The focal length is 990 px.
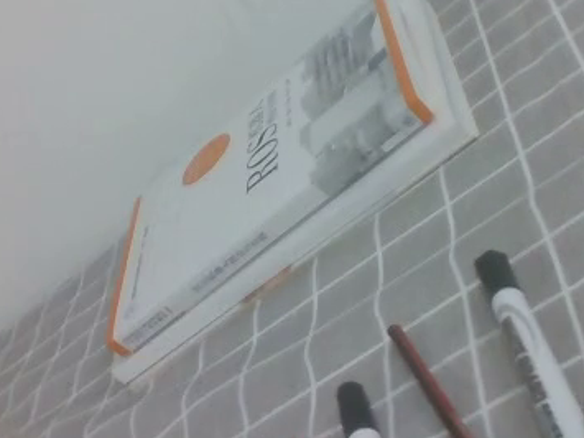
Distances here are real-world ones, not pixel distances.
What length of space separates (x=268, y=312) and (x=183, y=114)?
281mm

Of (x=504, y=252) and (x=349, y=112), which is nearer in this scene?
(x=504, y=252)

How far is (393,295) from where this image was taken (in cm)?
51.9

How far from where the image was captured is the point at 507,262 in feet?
1.487

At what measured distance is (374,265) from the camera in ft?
1.813

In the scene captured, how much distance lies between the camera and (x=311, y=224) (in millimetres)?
603

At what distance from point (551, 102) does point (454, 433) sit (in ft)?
0.689

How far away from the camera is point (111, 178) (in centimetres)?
86.8

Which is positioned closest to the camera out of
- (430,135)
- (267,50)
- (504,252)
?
(504,252)

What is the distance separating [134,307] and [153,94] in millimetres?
231

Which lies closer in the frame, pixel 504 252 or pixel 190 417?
pixel 504 252

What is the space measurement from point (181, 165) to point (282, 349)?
25.7 cm

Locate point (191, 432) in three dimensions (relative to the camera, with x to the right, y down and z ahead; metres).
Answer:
(-0.057, 0.122, 0.573)

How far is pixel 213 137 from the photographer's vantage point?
30.27 inches

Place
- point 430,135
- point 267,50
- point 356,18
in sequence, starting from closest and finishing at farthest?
point 430,135 → point 356,18 → point 267,50

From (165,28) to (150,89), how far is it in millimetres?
56

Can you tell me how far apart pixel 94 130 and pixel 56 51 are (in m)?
0.076

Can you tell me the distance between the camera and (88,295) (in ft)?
2.740

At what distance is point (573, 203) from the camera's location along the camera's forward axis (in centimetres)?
46.3

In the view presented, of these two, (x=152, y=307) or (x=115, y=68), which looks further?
(x=115, y=68)

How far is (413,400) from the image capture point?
0.449m

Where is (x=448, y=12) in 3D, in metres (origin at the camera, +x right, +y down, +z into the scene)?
(0.114, -0.152, 0.724)

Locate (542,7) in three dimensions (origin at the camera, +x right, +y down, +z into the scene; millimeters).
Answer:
(157, -133, 623)
